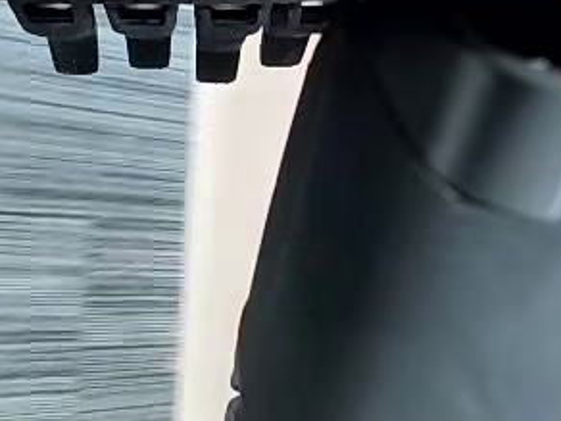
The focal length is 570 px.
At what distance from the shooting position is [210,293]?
2.002ft

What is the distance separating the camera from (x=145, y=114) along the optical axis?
61.7cm

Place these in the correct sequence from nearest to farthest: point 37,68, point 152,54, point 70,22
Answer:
1. point 70,22
2. point 152,54
3. point 37,68

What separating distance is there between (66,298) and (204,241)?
0.520 feet

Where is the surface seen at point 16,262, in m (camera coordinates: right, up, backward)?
(-0.262, -0.053, -0.538)

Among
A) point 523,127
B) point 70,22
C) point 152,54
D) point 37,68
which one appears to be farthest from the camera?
point 37,68

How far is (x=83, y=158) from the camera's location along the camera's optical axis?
1.892 feet

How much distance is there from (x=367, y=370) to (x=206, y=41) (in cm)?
9.1

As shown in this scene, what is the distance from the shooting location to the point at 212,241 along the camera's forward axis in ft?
2.018

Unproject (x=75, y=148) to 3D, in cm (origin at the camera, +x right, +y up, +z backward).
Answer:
(-21.5, 6.5, -57.3)

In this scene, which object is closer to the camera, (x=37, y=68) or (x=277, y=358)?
(x=277, y=358)

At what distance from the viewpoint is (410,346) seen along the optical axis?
0.053 metres

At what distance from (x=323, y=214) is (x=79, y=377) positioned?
23.00 inches

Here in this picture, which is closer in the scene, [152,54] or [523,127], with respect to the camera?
[523,127]

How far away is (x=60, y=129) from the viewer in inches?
22.18

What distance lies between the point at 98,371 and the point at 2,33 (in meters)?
0.364

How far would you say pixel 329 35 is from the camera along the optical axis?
0.057 m

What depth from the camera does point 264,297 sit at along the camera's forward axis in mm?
63

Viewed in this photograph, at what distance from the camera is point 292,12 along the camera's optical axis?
0.097 meters

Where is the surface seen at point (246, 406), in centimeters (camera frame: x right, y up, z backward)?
(-0.4, -2.2, -6.7)
